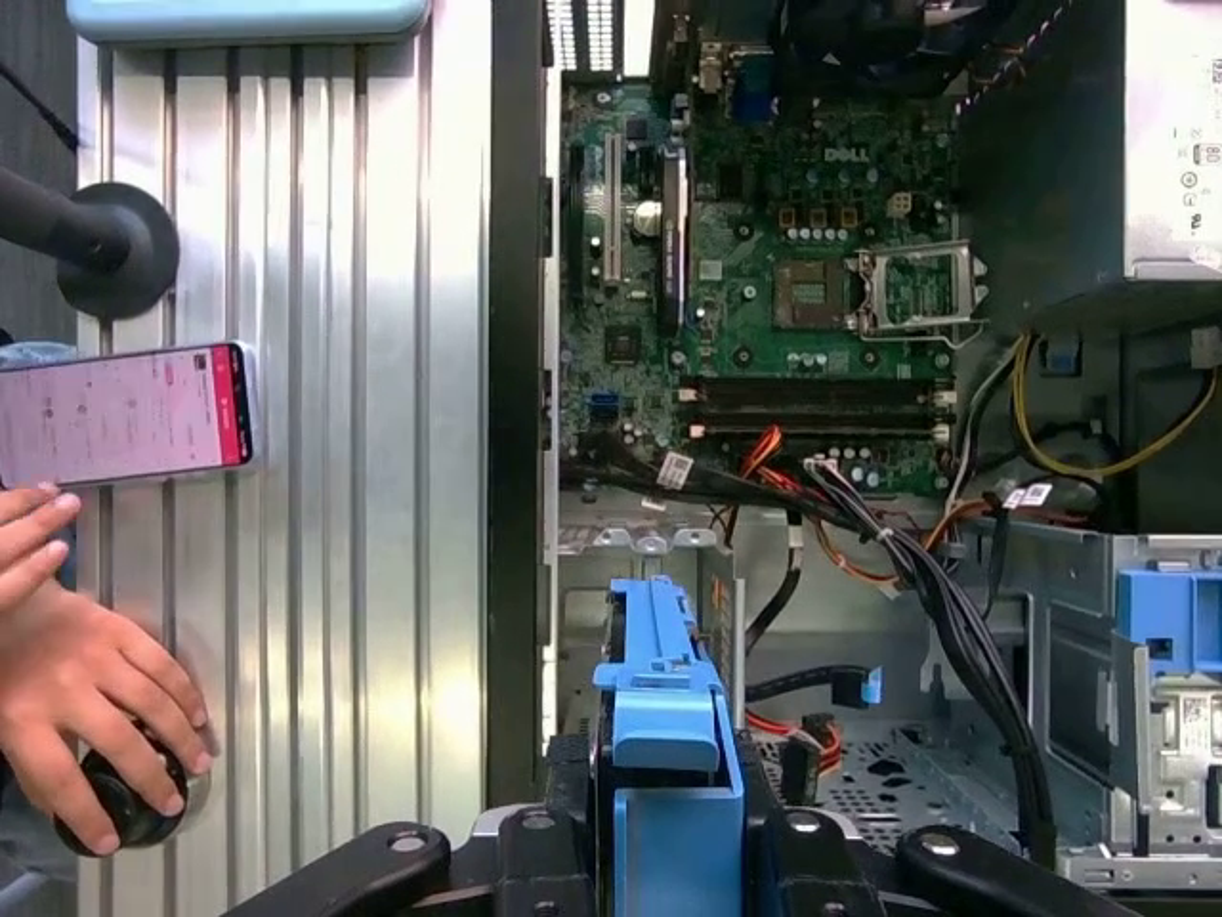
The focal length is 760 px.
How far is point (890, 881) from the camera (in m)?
0.101
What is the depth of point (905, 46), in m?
0.357
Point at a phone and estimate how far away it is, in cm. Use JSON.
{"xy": [117, 419], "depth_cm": 45.8}
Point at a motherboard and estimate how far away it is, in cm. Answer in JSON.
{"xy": [770, 268], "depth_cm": 44.9}
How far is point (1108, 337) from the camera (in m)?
0.449
